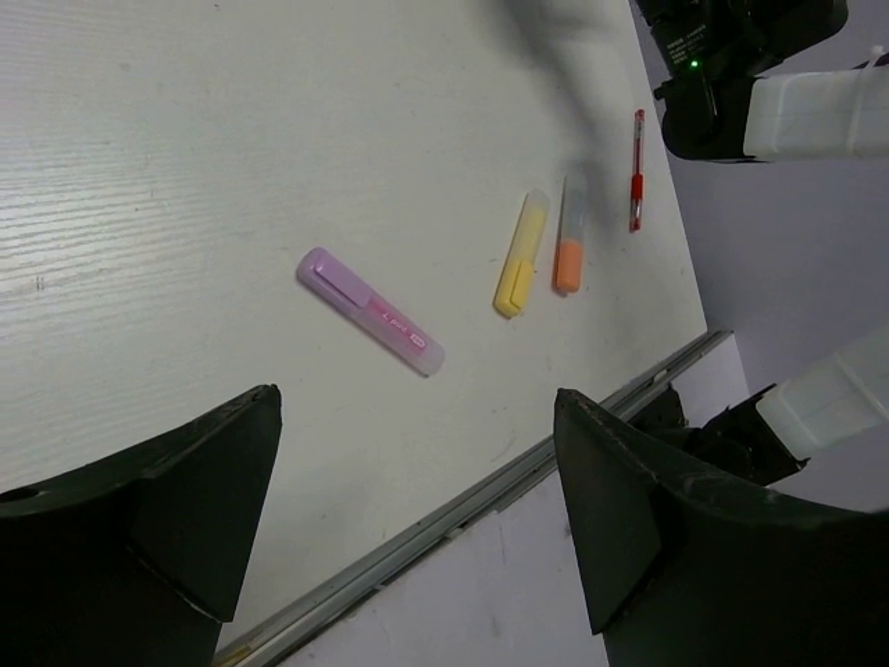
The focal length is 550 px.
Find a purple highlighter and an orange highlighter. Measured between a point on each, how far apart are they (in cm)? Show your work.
Purple highlighter: pixel (322, 271), depth ≈ 32.3 cm
Orange highlighter: pixel (570, 253), depth ≈ 48.3 cm
Gap across the image ≈ 19.0 cm
Depth gap = 48.3 − 32.3 = 16.0 cm
Distance = √(gap across the image² + depth gap²) = √(19.0² + 16.0²) = 24.8 cm
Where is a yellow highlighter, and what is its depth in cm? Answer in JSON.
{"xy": [517, 278], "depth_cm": 43.5}
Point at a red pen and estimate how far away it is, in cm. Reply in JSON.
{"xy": [636, 186], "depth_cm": 58.6}
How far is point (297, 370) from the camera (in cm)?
32.3
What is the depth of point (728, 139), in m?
0.401
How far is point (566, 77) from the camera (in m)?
0.532
